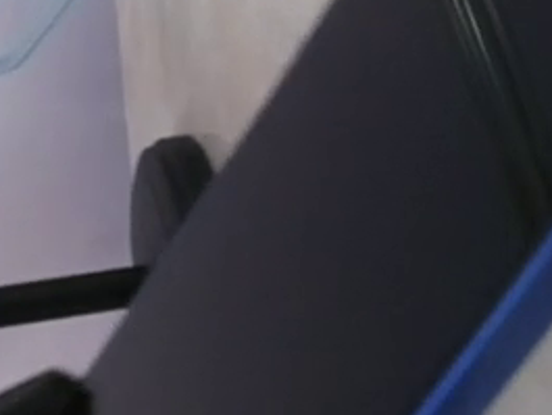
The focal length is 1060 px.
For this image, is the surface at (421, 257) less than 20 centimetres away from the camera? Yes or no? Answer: Yes.
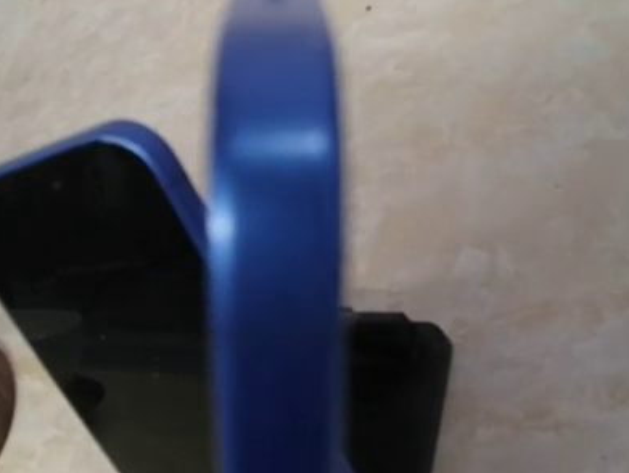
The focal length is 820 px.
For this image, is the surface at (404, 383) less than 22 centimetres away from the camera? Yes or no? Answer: No.
